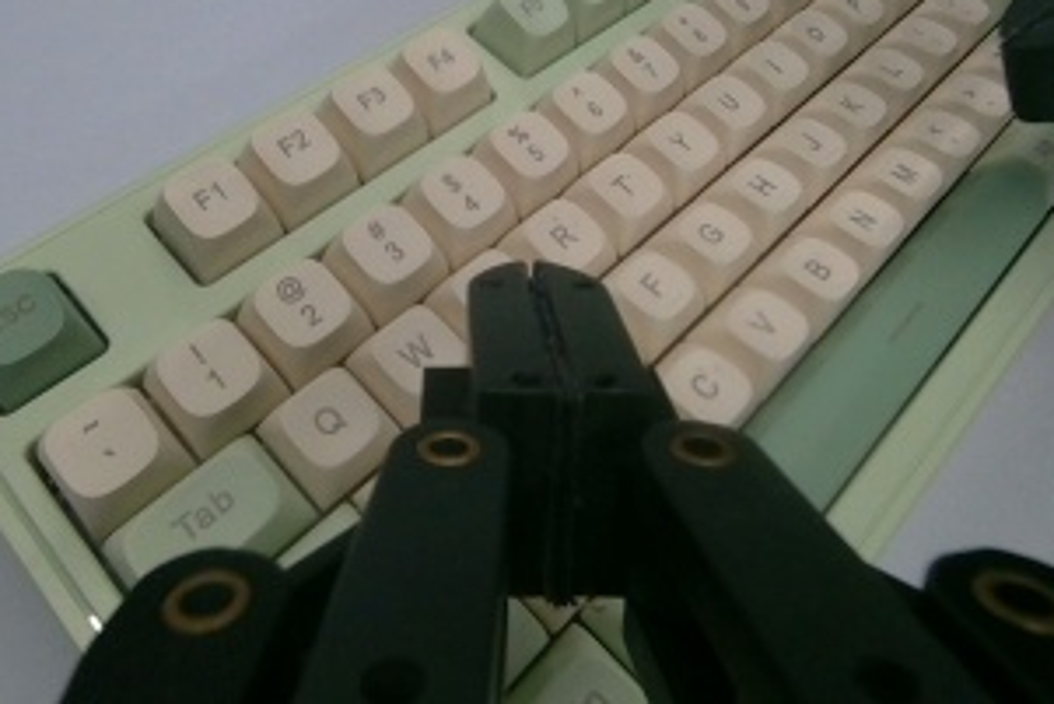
**Which vertical rule-of-thirds line is the key at [215, 383] nearer to: left or right?**
Left

**Pushing it away from the image centre, which direction does the key at [215, 383] go: right or left?**
Left

